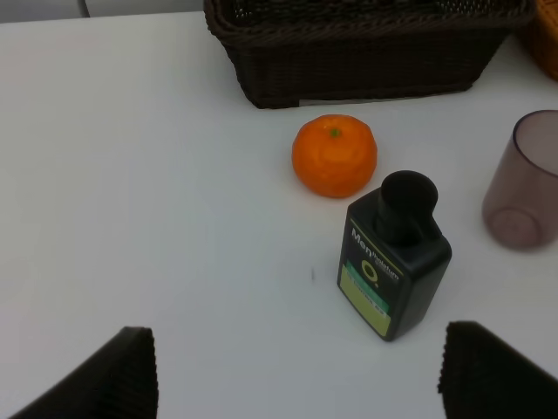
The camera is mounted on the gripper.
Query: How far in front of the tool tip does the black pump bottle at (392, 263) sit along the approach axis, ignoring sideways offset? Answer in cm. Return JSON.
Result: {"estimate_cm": 18}
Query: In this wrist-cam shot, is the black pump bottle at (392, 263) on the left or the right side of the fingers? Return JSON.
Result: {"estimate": "right"}
